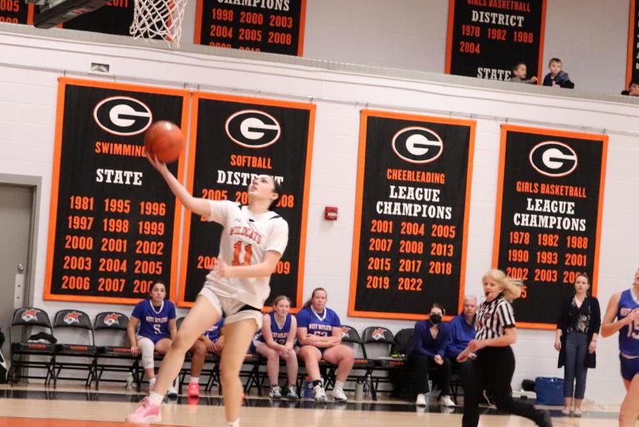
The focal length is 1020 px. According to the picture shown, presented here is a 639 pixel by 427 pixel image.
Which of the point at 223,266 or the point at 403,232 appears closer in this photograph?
the point at 223,266

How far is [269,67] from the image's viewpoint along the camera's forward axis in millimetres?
12446

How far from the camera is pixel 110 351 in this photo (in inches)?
447

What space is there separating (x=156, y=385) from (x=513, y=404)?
3.25 meters

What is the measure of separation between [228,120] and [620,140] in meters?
5.28

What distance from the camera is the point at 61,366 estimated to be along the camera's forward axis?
37.1 ft

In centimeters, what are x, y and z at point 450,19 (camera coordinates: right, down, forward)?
(205, -304, 1598)

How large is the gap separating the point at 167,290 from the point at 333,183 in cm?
242

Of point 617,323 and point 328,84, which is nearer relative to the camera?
point 617,323

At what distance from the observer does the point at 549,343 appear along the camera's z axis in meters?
13.4

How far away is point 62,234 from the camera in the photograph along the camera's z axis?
11726 mm

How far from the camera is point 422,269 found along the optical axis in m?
12.9

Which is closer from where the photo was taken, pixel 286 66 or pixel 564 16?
pixel 286 66

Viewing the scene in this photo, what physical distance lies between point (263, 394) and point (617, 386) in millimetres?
4909

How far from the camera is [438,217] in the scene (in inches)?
513

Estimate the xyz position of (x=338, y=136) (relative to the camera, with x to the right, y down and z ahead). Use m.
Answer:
(0.24, -0.96, 12.72)

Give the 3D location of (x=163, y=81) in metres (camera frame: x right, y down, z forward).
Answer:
(-1.85, -1.56, 12.08)

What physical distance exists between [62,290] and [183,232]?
1550 mm

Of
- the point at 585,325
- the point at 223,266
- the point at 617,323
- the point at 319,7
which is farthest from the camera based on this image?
the point at 319,7

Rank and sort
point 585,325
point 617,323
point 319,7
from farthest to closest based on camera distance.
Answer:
point 319,7
point 585,325
point 617,323

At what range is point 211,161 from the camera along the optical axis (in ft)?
40.2

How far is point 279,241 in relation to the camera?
254 inches

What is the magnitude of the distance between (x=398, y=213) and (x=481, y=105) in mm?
1812
